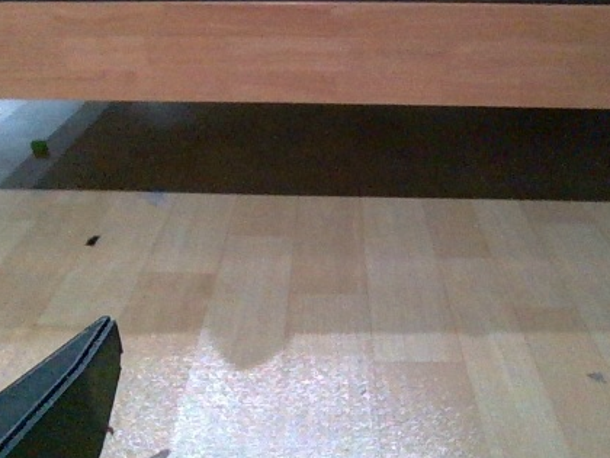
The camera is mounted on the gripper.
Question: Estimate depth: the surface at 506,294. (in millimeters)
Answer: 951 mm

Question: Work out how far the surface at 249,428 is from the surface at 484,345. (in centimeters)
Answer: 36.4 cm

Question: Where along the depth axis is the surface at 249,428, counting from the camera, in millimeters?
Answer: 736 mm

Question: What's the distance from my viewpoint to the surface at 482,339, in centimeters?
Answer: 86.3 cm

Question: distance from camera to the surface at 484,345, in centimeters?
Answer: 85.4 cm

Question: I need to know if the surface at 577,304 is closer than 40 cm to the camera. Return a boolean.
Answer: false

